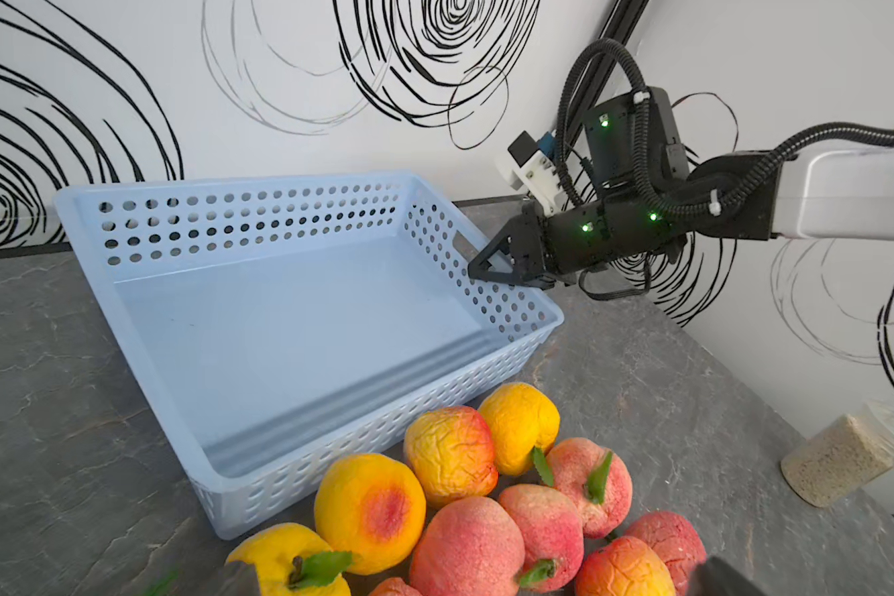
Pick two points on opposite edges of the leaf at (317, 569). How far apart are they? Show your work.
Physical size ≈ 3.0 cm
Edges: (291, 572), (348, 566)
Apparent size = √((348 − 291)² + (572 − 566)²) = 57 px
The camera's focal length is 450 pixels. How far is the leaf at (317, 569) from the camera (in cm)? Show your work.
Distance = focal length × physical size ÷ apparent size = 450 × 3.0 ÷ 57 = 23.7 cm
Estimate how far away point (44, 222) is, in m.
0.400
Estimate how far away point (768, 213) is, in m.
0.337
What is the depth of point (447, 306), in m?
0.522
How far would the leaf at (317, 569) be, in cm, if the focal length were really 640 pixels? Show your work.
Distance = focal length × physical size ÷ apparent size = 640 × 3.0 ÷ 57 = 33.7 cm
